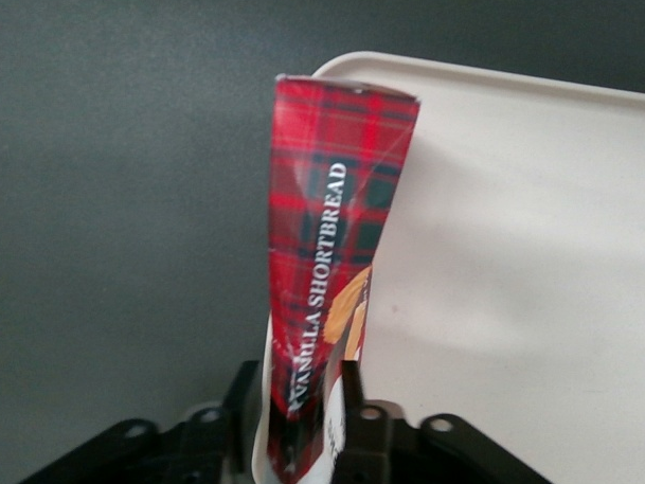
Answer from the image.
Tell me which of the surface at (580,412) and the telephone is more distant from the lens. Not visible
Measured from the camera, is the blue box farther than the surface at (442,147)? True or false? Not in this picture
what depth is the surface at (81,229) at About 0.230 m
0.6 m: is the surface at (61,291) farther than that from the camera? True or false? False
